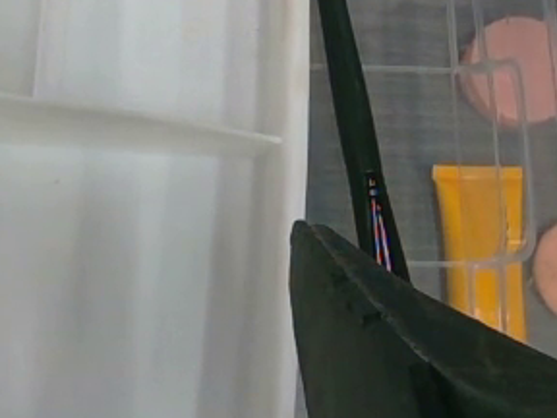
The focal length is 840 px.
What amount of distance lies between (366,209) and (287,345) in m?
0.159

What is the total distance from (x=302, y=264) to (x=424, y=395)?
0.181 feet

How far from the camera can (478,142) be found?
1.454 feet

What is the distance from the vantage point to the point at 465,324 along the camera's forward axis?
0.099m

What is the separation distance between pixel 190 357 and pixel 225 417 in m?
0.016

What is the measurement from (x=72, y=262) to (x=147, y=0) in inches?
2.73

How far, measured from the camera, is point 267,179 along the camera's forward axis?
0.200m

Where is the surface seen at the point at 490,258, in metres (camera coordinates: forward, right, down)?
(0.428, 0.100, 0.023)

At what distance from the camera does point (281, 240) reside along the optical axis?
192 millimetres

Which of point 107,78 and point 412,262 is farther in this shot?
point 412,262

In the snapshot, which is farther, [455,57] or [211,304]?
[455,57]

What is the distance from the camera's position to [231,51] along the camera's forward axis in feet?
0.691

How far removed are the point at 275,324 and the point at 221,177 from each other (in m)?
0.040

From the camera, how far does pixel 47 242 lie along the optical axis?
0.199 meters

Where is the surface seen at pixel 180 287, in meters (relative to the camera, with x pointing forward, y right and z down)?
(0.202, -0.024, 0.019)

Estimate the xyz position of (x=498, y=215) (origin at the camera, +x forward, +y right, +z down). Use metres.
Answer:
(0.431, 0.105, 0.002)

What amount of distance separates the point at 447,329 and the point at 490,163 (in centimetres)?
35.8

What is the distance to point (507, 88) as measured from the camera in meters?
0.432

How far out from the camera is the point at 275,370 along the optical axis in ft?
0.617

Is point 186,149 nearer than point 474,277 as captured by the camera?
Yes

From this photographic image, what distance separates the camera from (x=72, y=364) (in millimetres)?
197
